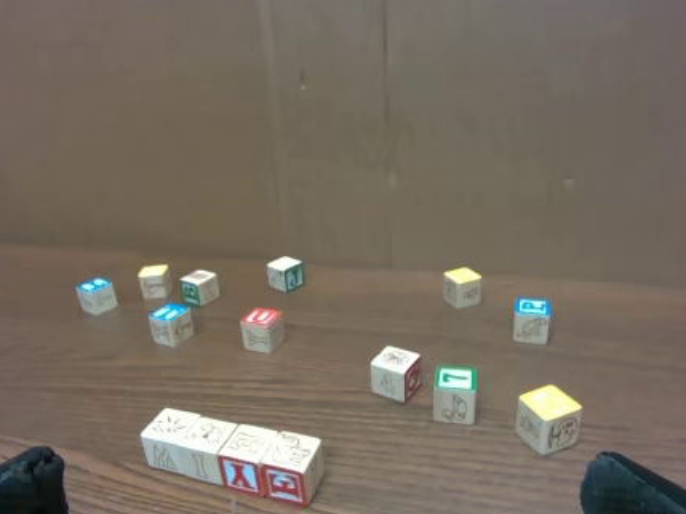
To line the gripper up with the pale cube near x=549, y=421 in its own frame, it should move 5 inches to the right and 6 inches down.
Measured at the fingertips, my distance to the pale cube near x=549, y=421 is 11 inches.
